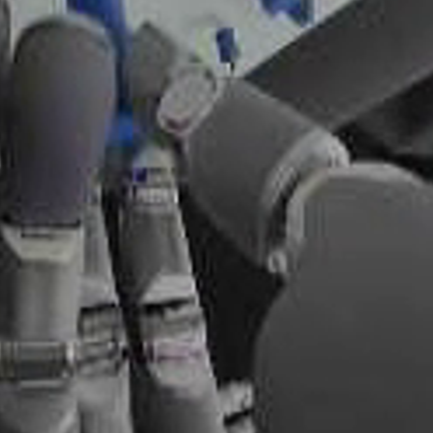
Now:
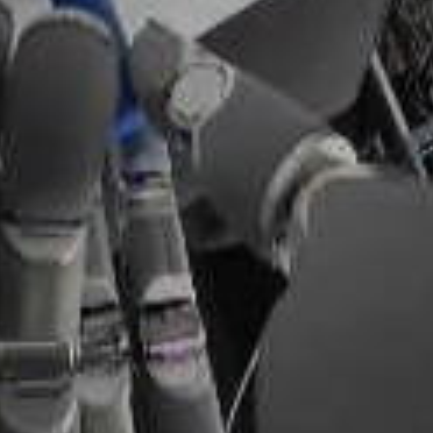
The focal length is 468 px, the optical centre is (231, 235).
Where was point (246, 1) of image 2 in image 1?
out of view
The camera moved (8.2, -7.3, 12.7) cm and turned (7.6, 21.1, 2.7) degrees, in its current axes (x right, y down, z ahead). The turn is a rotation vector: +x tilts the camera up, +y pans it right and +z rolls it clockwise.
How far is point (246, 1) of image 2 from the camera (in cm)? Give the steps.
Match in image 1: out of view, so can't triangulate
Depth ≈ 21.5 cm
